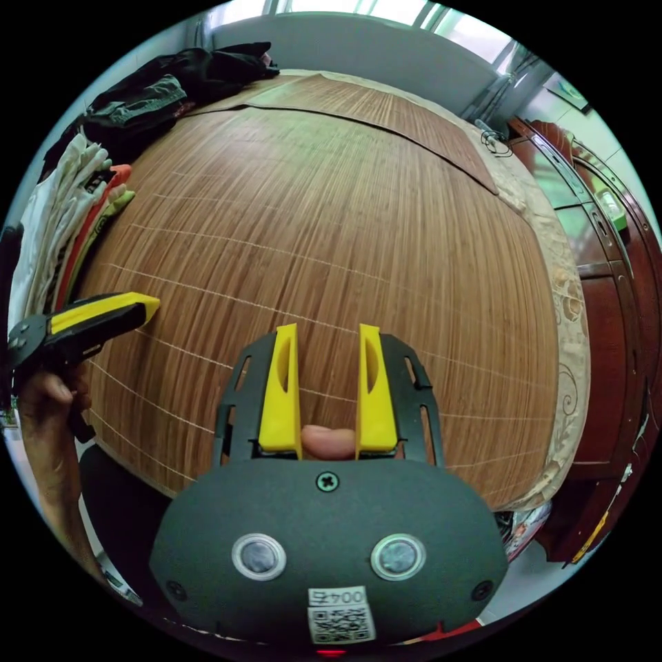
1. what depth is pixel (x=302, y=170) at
Estimated at 26.0 cm.
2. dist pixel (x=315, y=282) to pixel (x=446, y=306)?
They're about 19.4 cm apart.
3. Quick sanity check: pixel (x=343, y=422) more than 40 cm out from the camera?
nope
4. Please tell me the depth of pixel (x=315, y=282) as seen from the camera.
About 22.9 cm.
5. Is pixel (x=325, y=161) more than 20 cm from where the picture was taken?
yep
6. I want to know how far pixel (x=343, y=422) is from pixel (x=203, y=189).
That's roughly 41.6 cm.
